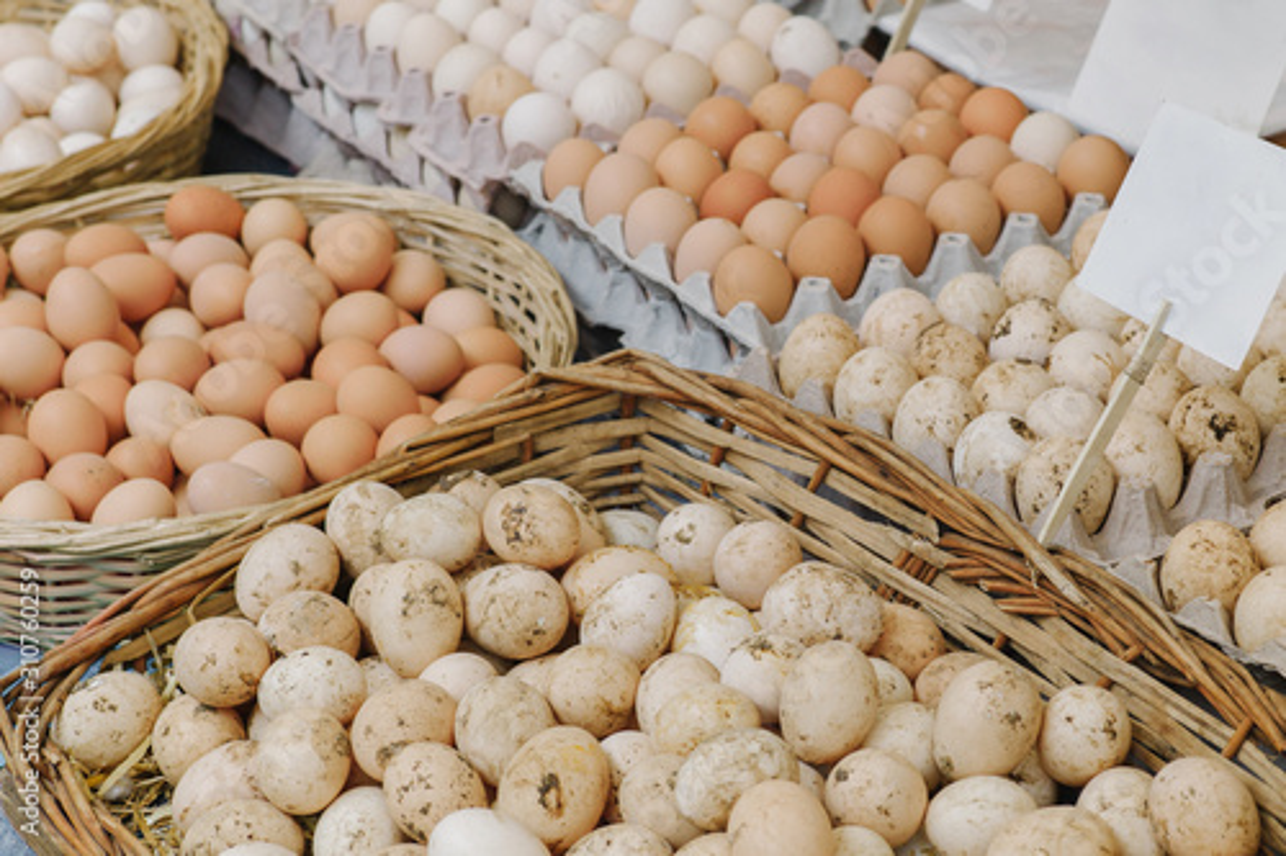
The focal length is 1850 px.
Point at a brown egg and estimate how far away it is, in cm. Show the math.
Pixel: (255, 345)
Edge pixels: (201, 338), (307, 356)
Apparent size = √((307 − 201)² + (356 − 338)²) = 108 px
Real size ≈ 6.0 cm
Distance = focal length × real size / apparent size = 1850 × 6.0 / 108 = 102.8 cm
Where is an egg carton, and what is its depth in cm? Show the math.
Pixel: (806, 294)
Edge pixels: (538, 248), (1068, 248)
Apparent size = 1068 − 538 = 530 px
Real size ≈ 28.4 cm
Distance = focal length × real size / apparent size = 1850 × 28.4 / 530 = 99.1 cm
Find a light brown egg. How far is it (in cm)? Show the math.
Pixel: (237, 386)
Edge pixels: (194, 394), (284, 379)
Apparent size = √((284 − 194)² + (394 − 379)²) = 91 px
Real size ≈ 4.9 cm
Distance = focal length × real size / apparent size = 1850 × 4.9 / 91 = 99.6 cm
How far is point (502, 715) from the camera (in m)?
0.751
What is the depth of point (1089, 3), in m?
1.265
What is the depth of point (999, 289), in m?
0.948
